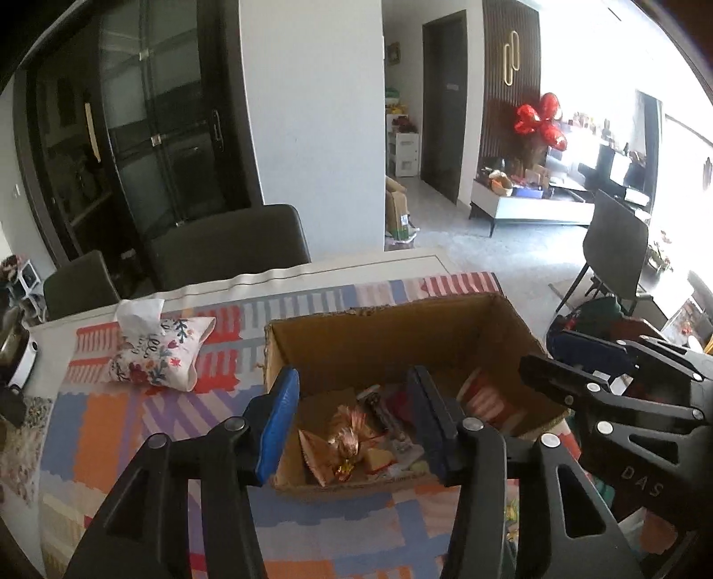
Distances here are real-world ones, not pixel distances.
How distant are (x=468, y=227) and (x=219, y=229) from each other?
2.14 m

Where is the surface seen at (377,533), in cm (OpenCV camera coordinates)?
(2.5, 24.1, 21.1)

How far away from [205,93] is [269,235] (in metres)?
0.96

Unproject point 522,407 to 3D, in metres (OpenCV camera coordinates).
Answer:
(0.169, 0.105, 0.223)

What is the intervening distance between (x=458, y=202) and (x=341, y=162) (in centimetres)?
177.5

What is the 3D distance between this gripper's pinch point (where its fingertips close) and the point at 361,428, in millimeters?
179

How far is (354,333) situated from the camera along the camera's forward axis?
0.26 m

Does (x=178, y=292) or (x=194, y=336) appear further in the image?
(x=178, y=292)

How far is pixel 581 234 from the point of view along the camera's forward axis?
216.7cm

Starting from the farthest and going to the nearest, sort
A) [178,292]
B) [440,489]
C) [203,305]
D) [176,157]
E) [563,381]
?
[176,157]
[178,292]
[203,305]
[440,489]
[563,381]

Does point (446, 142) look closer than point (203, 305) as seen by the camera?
No

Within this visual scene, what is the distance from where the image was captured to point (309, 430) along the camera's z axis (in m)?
0.29

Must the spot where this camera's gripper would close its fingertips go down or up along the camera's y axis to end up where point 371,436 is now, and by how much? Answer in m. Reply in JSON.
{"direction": "down", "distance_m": 0.114}

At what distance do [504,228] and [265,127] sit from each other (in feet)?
6.96

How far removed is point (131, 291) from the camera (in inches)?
63.59

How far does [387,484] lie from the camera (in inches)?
6.12

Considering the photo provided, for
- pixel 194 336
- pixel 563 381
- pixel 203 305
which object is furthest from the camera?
pixel 203 305

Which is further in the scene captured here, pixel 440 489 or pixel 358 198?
pixel 358 198

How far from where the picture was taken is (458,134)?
216.8cm

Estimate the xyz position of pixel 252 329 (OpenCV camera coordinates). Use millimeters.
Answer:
(-167, 45, 432)

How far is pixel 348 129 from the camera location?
40.52 inches

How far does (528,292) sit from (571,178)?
203.6 cm

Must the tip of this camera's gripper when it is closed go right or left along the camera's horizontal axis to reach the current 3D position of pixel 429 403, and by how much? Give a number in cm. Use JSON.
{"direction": "right", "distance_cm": 2.8}

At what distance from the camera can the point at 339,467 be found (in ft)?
0.82

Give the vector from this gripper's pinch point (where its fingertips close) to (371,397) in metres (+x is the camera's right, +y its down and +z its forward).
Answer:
(0.023, 0.079, 0.183)

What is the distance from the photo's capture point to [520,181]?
71.21 inches

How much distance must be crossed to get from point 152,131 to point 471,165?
2401 mm
